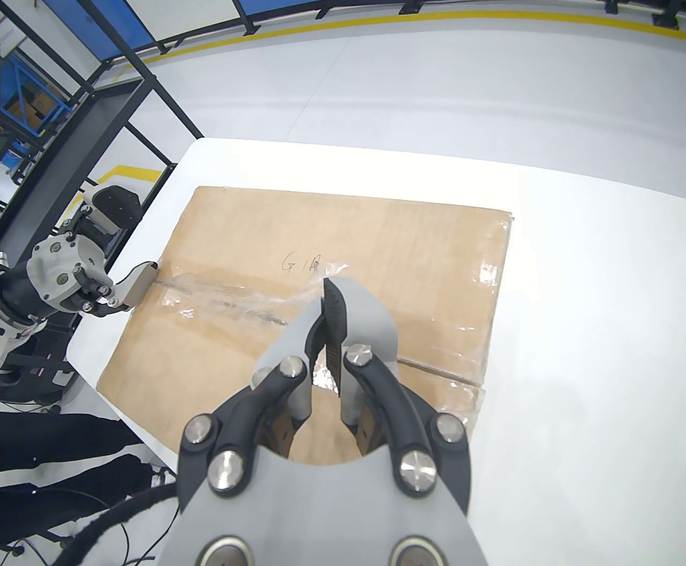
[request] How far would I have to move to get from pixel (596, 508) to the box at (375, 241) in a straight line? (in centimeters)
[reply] About 32.4 centimeters.
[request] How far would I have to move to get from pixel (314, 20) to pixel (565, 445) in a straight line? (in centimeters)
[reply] About 296.8 centimeters.
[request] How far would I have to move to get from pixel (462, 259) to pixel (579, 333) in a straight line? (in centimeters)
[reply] About 21.3 centimeters.
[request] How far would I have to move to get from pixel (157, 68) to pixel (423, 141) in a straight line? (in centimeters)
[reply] About 322.3 centimeters.
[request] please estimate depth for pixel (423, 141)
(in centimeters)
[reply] 121.3 centimeters or so.
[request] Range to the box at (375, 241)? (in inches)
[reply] The depth is 7.8 inches.
